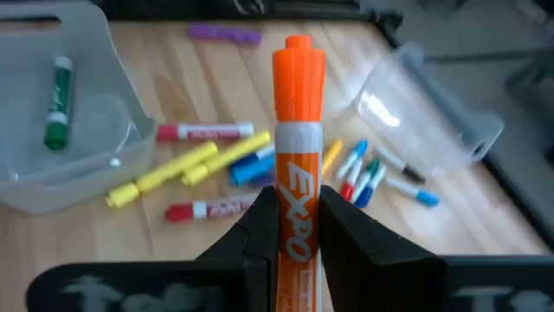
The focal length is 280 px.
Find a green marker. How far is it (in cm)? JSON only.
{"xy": [56, 135], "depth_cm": 27.8}
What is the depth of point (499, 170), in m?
0.476
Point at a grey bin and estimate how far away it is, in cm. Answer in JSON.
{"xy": [50, 178], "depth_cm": 21.3}
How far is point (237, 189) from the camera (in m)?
0.331
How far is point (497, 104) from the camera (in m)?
2.341
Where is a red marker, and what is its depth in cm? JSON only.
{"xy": [349, 186], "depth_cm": 36.8}
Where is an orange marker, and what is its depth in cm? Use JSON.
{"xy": [299, 61], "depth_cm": 8.7}
